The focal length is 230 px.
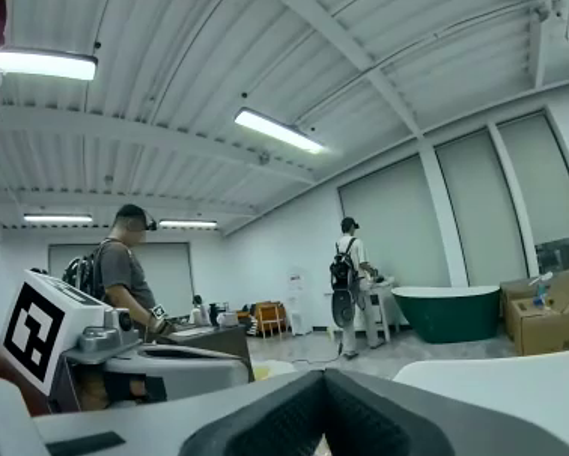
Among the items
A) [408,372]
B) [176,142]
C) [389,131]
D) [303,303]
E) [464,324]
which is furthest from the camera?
[303,303]

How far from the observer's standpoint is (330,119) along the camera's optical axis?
2843mm

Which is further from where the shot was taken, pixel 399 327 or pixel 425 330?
pixel 399 327

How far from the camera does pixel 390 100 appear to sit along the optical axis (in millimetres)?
2258

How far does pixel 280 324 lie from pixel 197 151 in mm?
3456

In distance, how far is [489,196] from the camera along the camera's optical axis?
2.327 meters

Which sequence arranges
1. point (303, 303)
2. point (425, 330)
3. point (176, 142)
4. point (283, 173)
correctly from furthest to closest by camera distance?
point (303, 303), point (283, 173), point (176, 142), point (425, 330)

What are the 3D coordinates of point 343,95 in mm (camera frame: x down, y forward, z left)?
(-1551, 2425, -636)

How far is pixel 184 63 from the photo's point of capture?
182.4 cm

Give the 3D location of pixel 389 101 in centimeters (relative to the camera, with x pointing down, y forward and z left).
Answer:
(-147.8, 228.5, -113.1)

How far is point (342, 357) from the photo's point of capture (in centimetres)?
242.1

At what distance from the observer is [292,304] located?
439.5 cm

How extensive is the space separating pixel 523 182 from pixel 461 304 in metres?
1.909

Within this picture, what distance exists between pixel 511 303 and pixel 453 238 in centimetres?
133.6

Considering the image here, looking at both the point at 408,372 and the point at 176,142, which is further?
the point at 176,142

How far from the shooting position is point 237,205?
17.070 ft

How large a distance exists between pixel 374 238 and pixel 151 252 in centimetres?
469.1

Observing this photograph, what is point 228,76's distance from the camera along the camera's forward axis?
2.039 m

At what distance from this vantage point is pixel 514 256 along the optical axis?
79.96 inches

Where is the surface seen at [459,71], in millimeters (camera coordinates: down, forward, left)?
(-1884, 1902, -1891)

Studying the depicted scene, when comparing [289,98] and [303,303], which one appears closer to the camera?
[289,98]

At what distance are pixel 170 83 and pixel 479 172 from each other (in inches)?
150.52

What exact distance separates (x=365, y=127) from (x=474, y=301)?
267.0 cm
